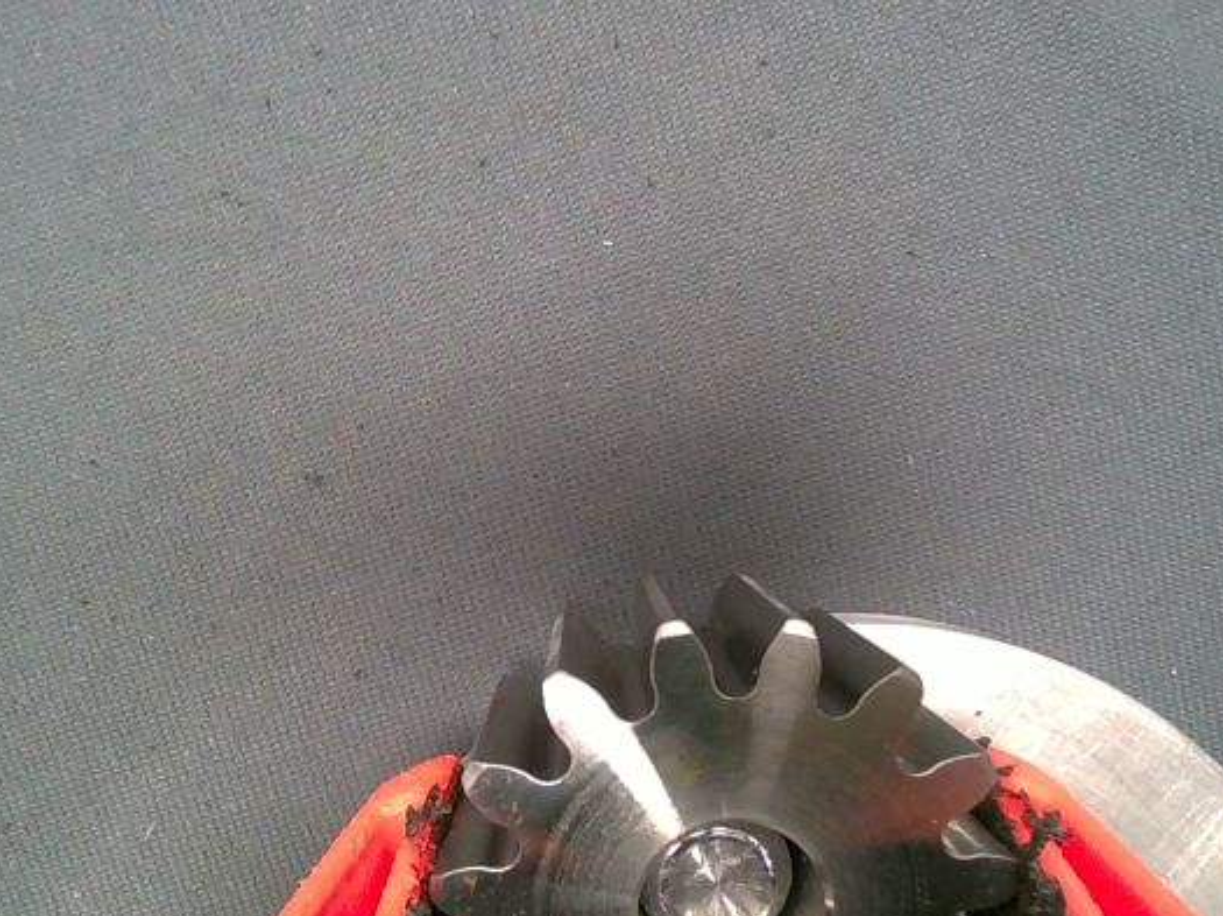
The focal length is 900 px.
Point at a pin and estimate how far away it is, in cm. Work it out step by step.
Position in the image: (720, 893)
Edge pixels: (644, 888), (790, 888)
Size in pixels = 790 − 644 = 146 px
Actual size ≈ 1.3 cm
Depth = focal length × actual size ÷ size in pixels = 900 × 1.3 ÷ 146 = 8.0 cm
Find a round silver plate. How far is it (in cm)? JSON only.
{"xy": [1142, 779], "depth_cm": 10.8}
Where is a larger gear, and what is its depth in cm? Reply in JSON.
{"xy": [597, 851], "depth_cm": 7.3}
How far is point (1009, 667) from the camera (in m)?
0.106
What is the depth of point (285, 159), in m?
0.099
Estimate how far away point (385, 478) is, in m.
0.105
